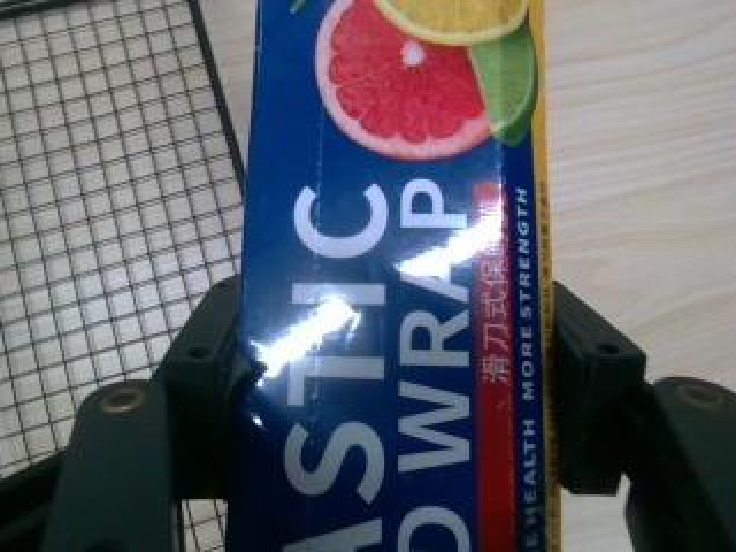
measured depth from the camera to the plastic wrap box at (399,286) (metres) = 0.07
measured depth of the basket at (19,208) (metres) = 0.24
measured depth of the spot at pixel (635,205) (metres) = 0.27
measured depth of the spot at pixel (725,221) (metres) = 0.28
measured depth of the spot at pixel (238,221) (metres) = 0.25
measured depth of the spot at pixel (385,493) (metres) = 0.07
